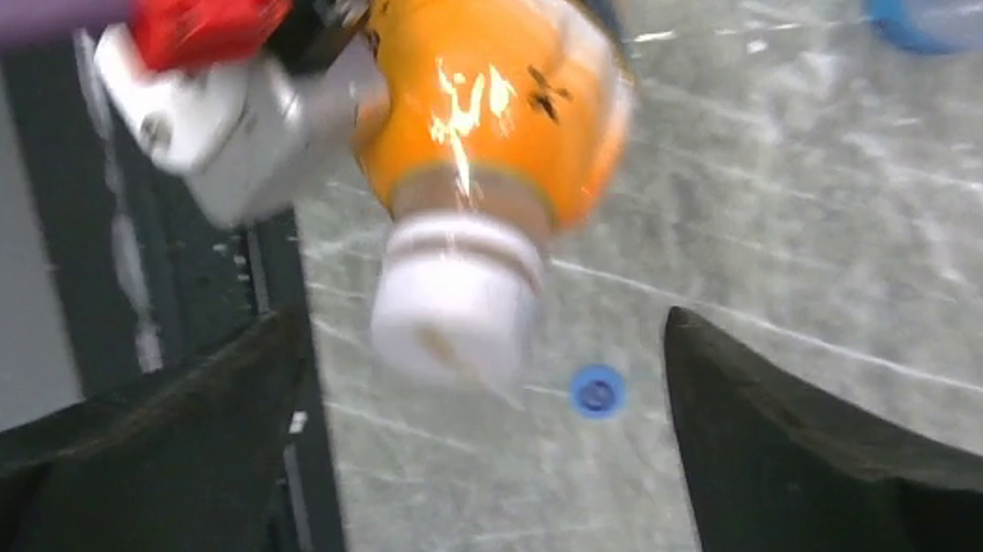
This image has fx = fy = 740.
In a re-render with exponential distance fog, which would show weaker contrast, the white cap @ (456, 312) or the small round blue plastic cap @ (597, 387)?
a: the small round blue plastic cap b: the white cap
a
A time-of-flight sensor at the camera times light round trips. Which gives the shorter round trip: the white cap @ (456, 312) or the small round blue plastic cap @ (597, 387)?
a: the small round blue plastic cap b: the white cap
b
